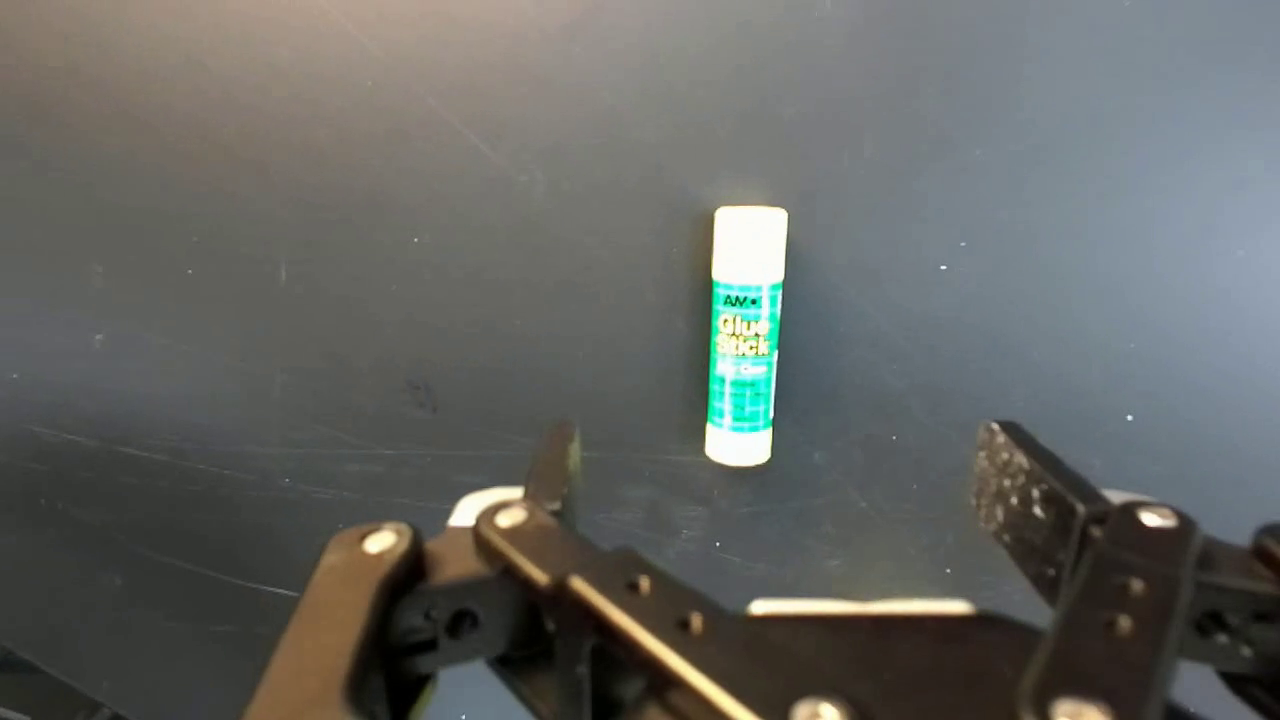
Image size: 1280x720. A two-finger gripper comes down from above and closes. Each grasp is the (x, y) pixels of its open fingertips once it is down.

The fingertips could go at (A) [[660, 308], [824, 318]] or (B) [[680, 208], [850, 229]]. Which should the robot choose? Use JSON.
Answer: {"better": "A", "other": "off_balance"}

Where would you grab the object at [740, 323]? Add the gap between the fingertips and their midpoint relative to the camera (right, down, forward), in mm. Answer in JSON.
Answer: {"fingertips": [[687, 331], [796, 333]], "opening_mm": 51, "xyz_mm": [46, -15, 341]}

